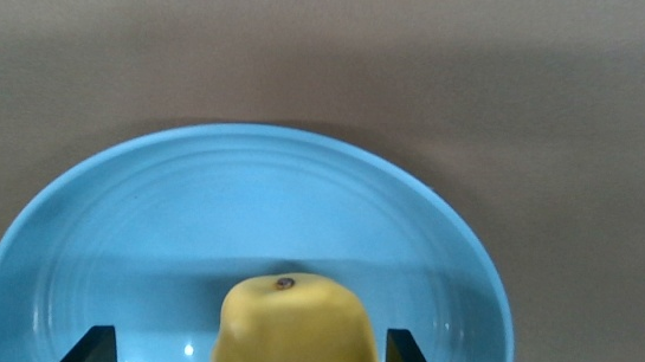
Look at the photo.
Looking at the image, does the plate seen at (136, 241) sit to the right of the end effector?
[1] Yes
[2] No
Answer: 2
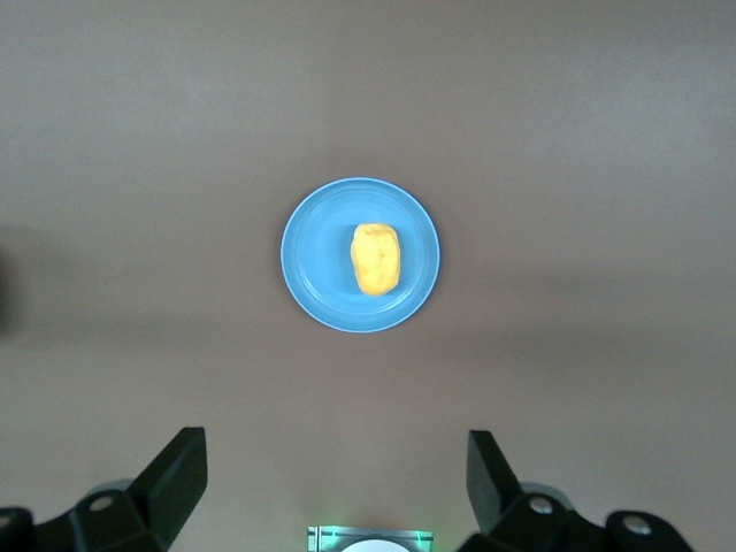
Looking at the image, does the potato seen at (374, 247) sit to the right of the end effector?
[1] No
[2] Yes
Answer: 2
